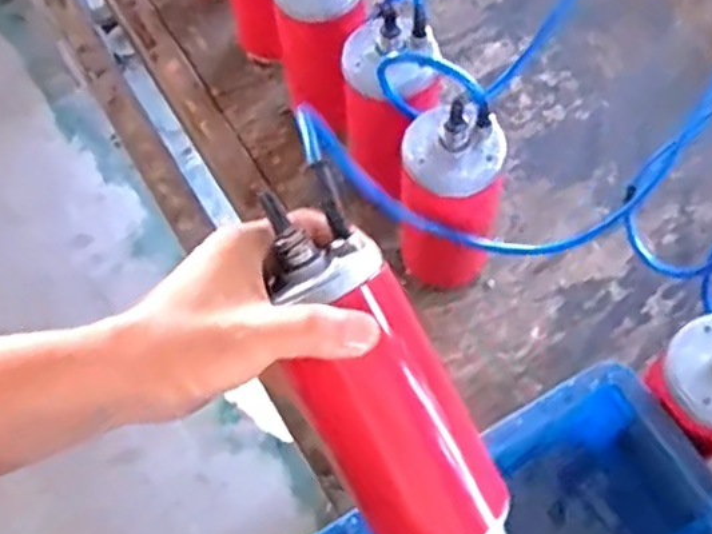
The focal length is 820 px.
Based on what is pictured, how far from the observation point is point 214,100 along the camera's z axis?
83.3 centimetres

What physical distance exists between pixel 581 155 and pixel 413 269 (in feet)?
0.658

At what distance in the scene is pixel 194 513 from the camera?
1.415 meters

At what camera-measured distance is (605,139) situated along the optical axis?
0.786 meters

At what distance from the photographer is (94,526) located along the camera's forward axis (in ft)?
4.420

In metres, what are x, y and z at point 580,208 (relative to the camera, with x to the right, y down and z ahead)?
(0.207, -0.053, 0.751)

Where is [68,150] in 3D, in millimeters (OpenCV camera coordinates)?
(-613, -250, 1769)

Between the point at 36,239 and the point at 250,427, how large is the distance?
69.9 cm

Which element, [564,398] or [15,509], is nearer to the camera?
[564,398]

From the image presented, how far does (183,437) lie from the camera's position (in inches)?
56.09

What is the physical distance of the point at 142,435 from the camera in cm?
140.7

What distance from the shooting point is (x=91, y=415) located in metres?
0.400

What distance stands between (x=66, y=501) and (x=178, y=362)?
107.5 centimetres

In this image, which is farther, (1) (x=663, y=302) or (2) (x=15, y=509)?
(2) (x=15, y=509)

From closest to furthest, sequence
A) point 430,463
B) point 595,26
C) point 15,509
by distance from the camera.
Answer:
point 430,463 → point 595,26 → point 15,509

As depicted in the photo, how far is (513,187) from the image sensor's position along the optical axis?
0.774 metres

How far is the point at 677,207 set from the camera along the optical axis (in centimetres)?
74.7

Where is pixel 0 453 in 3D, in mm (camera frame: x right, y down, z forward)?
(-171, 90, 397)

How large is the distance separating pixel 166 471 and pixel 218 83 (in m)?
0.808

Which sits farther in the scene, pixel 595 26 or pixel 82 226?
pixel 82 226

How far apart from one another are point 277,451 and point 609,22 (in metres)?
0.959

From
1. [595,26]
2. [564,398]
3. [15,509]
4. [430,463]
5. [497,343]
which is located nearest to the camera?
[430,463]

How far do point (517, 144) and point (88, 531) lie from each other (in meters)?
0.982
